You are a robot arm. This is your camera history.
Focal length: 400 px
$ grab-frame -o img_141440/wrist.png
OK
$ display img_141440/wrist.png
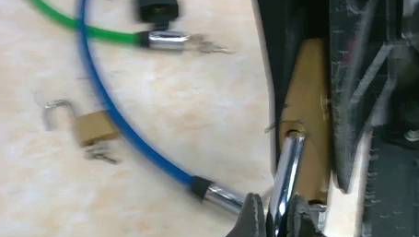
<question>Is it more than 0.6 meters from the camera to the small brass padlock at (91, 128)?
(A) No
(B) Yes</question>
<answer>A</answer>
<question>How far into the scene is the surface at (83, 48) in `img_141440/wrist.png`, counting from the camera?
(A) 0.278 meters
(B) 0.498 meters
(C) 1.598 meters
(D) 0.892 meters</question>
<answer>B</answer>
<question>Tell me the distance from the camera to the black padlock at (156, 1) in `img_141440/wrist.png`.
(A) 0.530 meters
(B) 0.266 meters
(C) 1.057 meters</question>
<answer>A</answer>
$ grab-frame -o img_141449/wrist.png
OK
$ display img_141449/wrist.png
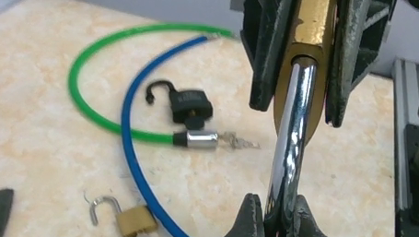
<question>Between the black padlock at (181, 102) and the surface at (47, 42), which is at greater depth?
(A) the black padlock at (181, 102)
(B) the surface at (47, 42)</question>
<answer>B</answer>
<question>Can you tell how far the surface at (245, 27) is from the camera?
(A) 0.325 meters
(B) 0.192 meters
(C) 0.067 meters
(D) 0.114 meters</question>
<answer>B</answer>
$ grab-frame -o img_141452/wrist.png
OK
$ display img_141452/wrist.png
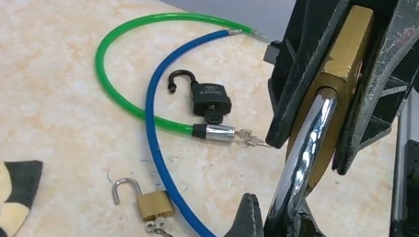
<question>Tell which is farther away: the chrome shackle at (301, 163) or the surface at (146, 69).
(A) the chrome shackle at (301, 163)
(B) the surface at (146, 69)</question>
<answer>B</answer>
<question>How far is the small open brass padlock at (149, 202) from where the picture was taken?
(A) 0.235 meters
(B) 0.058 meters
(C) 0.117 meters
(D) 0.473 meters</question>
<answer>D</answer>
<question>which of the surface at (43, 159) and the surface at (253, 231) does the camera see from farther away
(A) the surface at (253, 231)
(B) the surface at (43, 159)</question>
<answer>B</answer>
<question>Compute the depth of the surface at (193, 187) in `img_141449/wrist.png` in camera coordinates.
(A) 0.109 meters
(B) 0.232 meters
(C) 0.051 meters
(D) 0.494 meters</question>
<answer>D</answer>
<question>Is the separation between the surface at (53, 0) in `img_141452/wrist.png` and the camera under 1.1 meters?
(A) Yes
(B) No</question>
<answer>A</answer>
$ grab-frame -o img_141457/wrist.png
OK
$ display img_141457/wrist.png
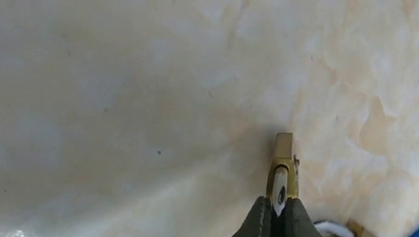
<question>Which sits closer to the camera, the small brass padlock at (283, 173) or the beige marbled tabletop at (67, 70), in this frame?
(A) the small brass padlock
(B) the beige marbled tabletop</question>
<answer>B</answer>
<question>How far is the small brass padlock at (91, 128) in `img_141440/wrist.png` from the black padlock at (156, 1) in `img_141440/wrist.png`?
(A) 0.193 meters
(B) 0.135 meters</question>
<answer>A</answer>
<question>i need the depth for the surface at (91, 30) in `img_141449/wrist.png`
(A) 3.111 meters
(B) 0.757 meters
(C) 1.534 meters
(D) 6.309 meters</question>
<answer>B</answer>
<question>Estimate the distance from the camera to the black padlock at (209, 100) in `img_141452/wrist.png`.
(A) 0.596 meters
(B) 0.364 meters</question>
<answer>A</answer>
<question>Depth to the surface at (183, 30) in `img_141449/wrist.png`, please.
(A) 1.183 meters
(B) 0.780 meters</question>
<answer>B</answer>
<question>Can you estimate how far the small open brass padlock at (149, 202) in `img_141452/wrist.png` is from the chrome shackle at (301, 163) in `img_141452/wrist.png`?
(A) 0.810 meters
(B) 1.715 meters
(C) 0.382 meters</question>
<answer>C</answer>
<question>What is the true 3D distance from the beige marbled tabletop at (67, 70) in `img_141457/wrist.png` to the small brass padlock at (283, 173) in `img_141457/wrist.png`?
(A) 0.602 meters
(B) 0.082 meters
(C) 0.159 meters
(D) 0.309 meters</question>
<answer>B</answer>
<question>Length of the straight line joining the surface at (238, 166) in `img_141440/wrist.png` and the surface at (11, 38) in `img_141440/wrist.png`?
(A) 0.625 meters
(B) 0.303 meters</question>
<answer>B</answer>
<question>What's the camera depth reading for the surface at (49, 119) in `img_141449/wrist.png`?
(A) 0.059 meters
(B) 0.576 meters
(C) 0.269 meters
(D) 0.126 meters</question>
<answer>B</answer>
